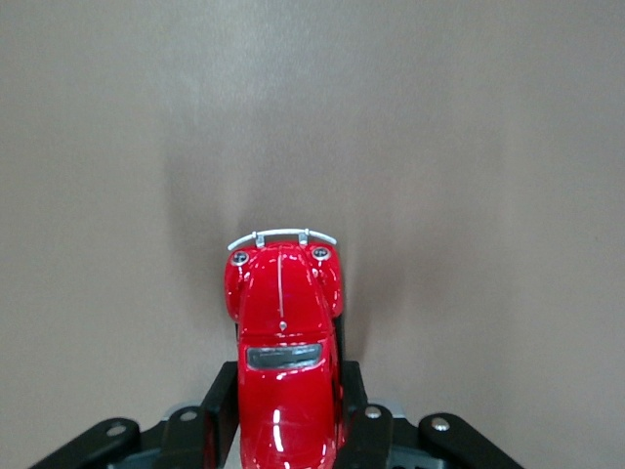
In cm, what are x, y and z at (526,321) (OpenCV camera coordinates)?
(8.8, 3.5, 15.6)

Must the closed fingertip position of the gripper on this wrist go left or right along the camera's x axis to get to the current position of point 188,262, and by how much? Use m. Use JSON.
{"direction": "left", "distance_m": 0.040}

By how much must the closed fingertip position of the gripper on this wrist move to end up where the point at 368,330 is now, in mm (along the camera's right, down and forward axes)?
(32, -24, -8)

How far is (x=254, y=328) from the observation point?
0.137 m

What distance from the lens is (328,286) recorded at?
0.145 m

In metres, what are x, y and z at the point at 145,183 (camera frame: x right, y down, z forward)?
(-0.067, -0.022, 0.148)

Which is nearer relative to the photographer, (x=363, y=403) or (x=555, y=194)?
(x=363, y=403)

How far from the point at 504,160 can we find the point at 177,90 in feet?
0.428

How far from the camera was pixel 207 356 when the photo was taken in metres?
0.156

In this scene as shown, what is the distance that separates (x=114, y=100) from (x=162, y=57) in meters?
0.025

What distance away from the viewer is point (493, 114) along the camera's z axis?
0.146 meters

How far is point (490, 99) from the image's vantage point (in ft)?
0.478

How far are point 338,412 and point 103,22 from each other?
0.563 feet

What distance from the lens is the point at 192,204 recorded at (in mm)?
149

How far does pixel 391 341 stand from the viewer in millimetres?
157

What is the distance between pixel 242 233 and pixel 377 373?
8.1 cm

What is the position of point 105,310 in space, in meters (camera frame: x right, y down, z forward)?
(-0.085, 0.029, 0.153)

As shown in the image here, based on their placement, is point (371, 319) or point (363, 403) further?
point (371, 319)

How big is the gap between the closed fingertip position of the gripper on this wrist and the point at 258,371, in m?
0.035

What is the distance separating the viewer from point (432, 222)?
151mm

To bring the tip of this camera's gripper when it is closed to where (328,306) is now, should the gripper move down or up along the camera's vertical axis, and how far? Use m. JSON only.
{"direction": "up", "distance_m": 0.037}

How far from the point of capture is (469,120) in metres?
0.146

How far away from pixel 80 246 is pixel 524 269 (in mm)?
180

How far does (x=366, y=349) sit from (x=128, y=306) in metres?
0.099
